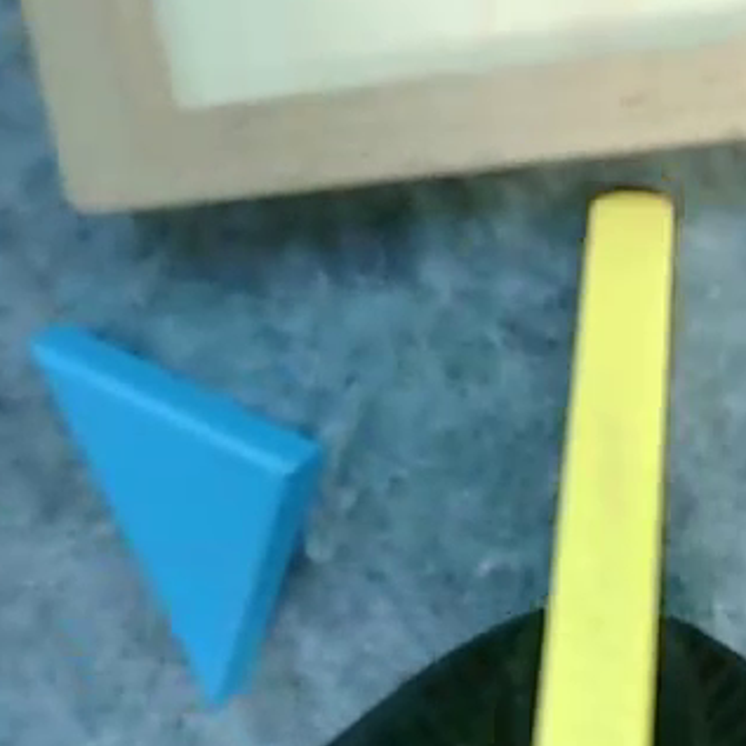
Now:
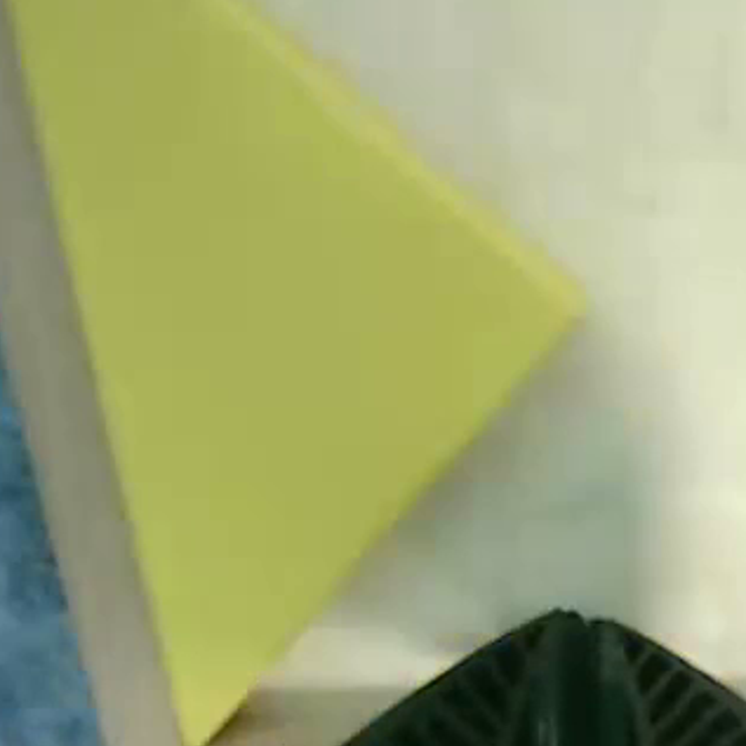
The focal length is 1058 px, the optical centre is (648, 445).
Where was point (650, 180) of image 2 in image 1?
out of view
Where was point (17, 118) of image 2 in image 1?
out of view
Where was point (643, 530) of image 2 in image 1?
out of view
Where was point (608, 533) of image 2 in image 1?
out of view
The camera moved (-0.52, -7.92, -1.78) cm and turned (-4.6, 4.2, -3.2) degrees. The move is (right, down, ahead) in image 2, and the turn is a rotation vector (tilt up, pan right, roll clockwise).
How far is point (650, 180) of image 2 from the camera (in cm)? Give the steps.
Match in image 1: out of view, so can't triangulate
Depth by eye ≈ 10.5 cm
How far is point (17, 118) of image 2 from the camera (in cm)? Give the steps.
Match in image 1: out of view, so can't triangulate
Depth by eye ≈ 10.7 cm
